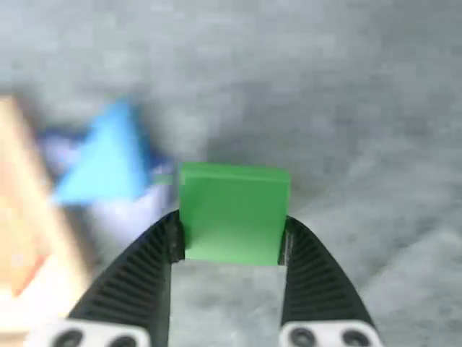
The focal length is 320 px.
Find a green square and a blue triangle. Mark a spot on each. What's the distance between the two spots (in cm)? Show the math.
Green square: pixel (232, 210), depth: about 11.1 cm
Blue triangle: pixel (102, 163), depth: about 11.0 cm
Gap in the image plane: about 4.7 cm
Depth gap = 11.1 - 11.0 = 0.1 cm
Straight-line distance = sqrt(gap in the image plane^2 + depth gap^2) = sqrt(4.7^2 + 0.1^2) = 4.7 cm
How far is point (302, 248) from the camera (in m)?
0.105
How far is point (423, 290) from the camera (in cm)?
14.3
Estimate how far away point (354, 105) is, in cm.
11.5
